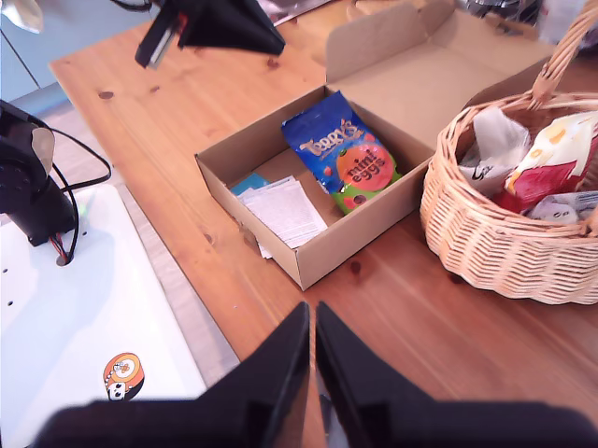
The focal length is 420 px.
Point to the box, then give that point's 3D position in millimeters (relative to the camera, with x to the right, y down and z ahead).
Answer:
(248,219), at (-62, -7, 454)

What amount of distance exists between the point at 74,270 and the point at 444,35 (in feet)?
1.907

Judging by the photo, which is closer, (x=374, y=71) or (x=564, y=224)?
(x=564, y=224)

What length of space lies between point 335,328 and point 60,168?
633 millimetres

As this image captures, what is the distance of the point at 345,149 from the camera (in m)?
0.497

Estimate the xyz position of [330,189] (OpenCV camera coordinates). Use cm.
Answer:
(2.9, -4.3, 48.7)

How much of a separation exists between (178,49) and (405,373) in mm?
703

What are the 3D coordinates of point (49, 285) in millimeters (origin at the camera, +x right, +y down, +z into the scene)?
(-291, 67, 484)

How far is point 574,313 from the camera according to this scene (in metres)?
0.395

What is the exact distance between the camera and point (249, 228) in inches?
18.57

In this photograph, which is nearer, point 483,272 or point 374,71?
point 483,272

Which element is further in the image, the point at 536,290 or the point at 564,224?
the point at 536,290

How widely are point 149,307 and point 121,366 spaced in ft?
0.209

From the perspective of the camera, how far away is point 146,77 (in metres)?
0.747

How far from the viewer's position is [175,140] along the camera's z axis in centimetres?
62.5

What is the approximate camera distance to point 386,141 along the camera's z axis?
1.702 ft

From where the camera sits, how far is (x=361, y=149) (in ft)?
1.635

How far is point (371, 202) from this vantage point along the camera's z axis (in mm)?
412
